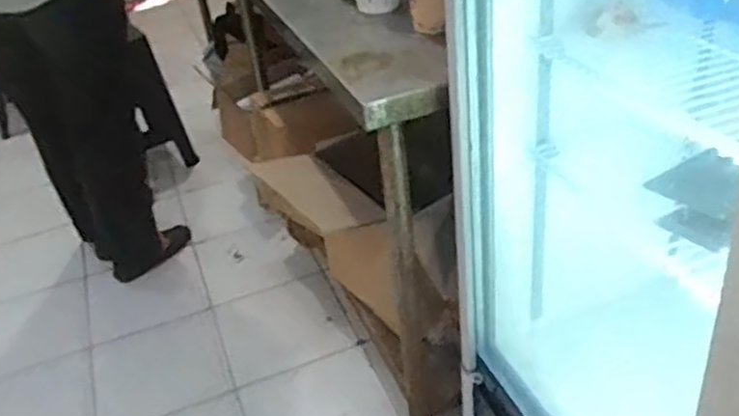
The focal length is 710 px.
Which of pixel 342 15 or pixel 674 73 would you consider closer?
pixel 674 73

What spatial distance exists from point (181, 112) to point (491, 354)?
1735mm

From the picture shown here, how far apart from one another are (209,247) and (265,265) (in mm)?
191

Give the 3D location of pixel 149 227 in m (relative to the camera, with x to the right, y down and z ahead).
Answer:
(-0.653, 0.056, 2.145)

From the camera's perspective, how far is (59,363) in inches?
70.21

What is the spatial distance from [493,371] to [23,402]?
115.9 centimetres

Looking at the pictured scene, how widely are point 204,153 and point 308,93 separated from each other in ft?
3.084

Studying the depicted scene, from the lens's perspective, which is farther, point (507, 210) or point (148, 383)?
point (148, 383)

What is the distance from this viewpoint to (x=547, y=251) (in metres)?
1.068

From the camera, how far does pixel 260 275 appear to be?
6.619 ft

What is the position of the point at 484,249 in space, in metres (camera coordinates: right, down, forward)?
(0.172, 0.061, 1.061)

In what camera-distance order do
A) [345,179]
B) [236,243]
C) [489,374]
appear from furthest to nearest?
[236,243]
[345,179]
[489,374]

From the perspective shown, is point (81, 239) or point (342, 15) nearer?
point (342, 15)

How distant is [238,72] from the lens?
84.20 inches

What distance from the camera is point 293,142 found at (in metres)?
1.799

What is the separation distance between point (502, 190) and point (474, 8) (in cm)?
28.4

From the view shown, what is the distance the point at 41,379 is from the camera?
5.770ft

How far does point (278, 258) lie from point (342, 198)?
0.770 meters

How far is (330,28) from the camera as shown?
44.28 inches

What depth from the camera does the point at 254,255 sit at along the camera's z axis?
6.799 feet

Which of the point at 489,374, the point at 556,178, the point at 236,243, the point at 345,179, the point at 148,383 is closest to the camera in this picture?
the point at 556,178

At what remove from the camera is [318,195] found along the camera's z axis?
1.335 metres

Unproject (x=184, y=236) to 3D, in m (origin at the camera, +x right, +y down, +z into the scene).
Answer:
(-0.553, 0.086, 2.168)
